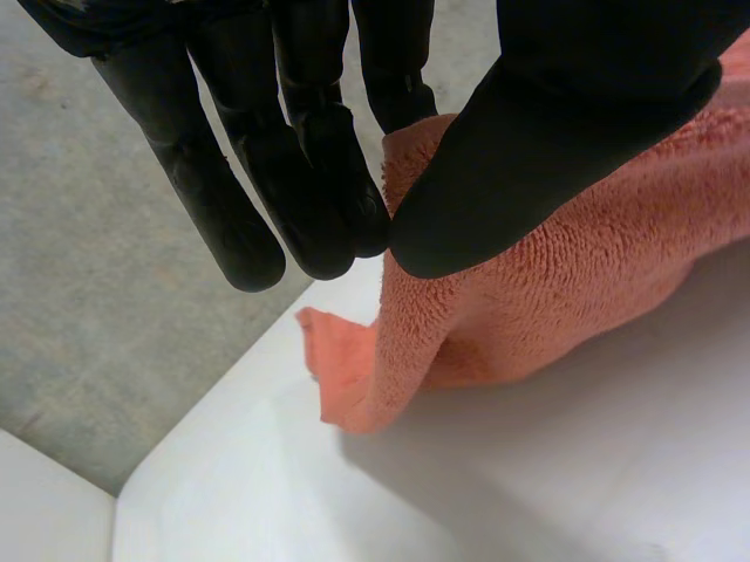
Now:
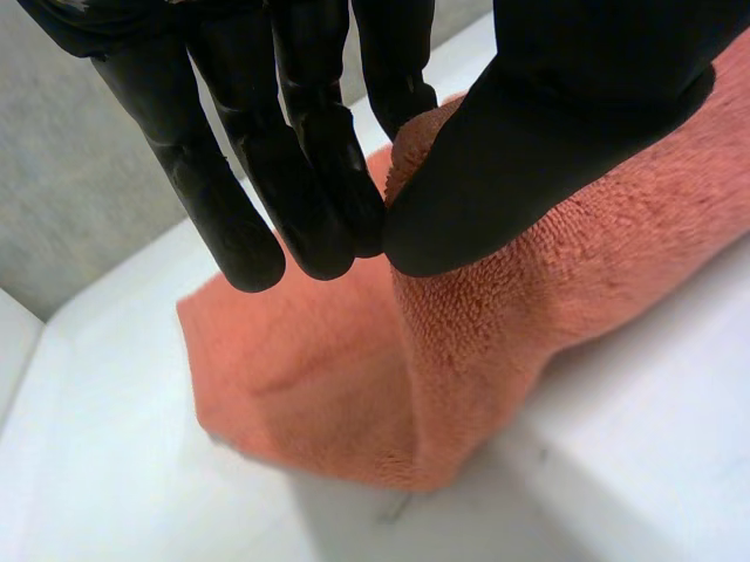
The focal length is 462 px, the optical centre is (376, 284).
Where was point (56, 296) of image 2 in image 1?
[123, 465]
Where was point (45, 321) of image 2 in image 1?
[116, 496]
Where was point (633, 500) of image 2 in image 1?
out of view
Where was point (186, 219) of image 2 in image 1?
[235, 363]
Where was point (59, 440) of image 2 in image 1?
out of view
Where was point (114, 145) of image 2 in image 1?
[161, 310]
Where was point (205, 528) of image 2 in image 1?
out of view
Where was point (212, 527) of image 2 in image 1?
out of view
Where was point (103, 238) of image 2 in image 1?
[160, 398]
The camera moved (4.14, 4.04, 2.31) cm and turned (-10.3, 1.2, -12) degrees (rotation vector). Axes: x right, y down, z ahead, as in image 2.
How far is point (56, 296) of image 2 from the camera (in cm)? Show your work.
In image 1: (123, 465)
Lens distortion: small
With the camera's turn undone = (123, 465) rotated by (10.3, -1.2, 12) degrees = (98, 322)
Shift in x = 98 − 56 = 42 px
Pixels from centre = 98 − 376 = -278 px
Depth = (focal length × move right − pixels from centre × move ahead) ÷ shift = (462 × 4.14 − (-278) × 2.31) ÷ 42 = (1912.68 − (-642.18)) ÷ 42 = 2554.86 ÷ 42 = 60.8 cm
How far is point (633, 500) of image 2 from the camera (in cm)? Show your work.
In image 1: out of view, so can't triangulate
Estimated depth ≈ 13.0 cm
